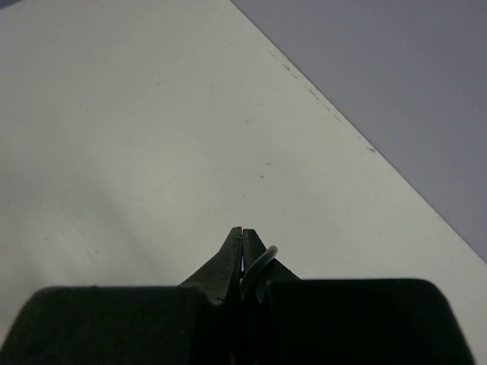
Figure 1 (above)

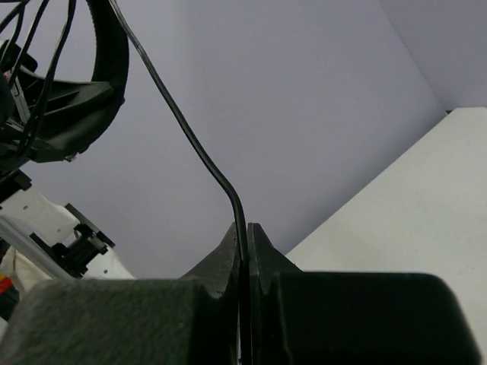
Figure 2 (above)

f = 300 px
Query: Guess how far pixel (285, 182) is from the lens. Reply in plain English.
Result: In camera coordinates, pixel (285, 182) has a depth of 777 millimeters.
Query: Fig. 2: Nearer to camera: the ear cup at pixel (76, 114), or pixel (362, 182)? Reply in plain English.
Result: Between the ear cup at pixel (76, 114) and pixel (362, 182), the one closer to the camera is the ear cup at pixel (76, 114).
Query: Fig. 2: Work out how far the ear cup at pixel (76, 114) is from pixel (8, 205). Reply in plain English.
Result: Going straight from the ear cup at pixel (76, 114) to pixel (8, 205) covers 219 millimeters.
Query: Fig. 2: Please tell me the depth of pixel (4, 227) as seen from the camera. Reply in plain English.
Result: Measured from the camera, pixel (4, 227) is 467 millimeters away.
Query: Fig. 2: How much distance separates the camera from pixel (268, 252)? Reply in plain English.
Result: The distance between the lens and pixel (268, 252) is 106 millimeters.
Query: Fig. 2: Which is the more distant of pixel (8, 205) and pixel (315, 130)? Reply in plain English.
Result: Checking pixel (8, 205) against pixel (315, 130), the farther from the camera turns out to be pixel (315, 130).
